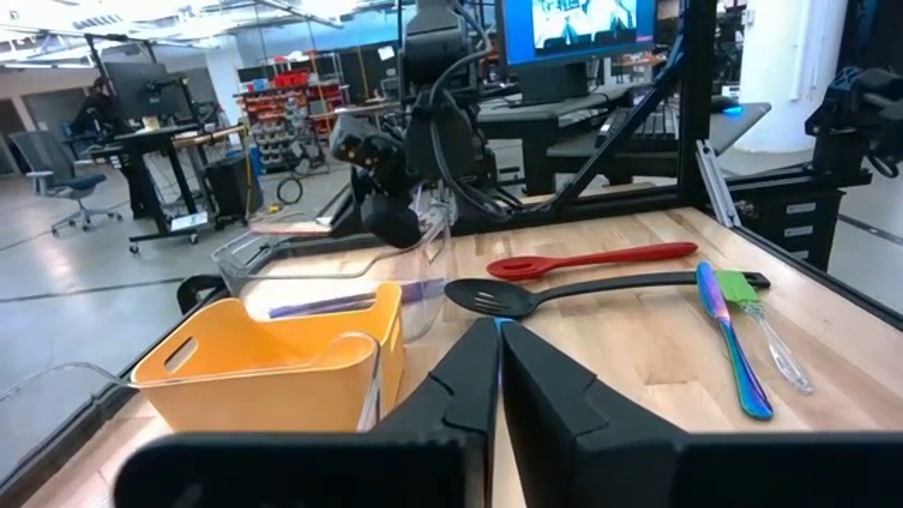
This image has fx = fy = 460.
required lateral move for the thin iridescent blue cutlery handle at [754, 401]	right
fingertip distance (the black slotted spoon at [490, 297]) (cm)	40.7
forward gap from the jaw tips along the tool axis to the thin iridescent blue cutlery handle at [754, 401] (cm)	17.6
wrist frame vert delta from the gripper axis to the thin iridescent blue cutlery handle at [754, 401] (cm; use signs: + is up)	-15.6
